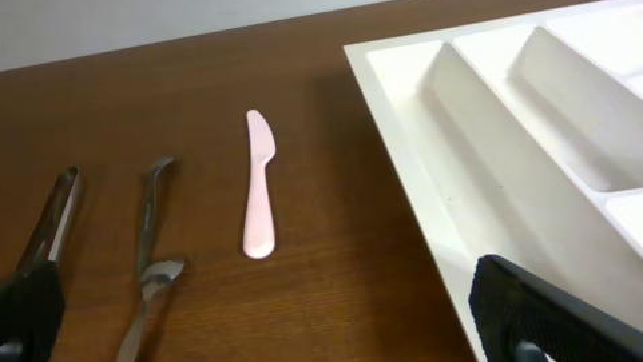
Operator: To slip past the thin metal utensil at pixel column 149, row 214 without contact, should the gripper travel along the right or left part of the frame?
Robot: Right.
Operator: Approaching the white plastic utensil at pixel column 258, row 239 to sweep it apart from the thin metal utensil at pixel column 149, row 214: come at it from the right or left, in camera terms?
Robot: Left.
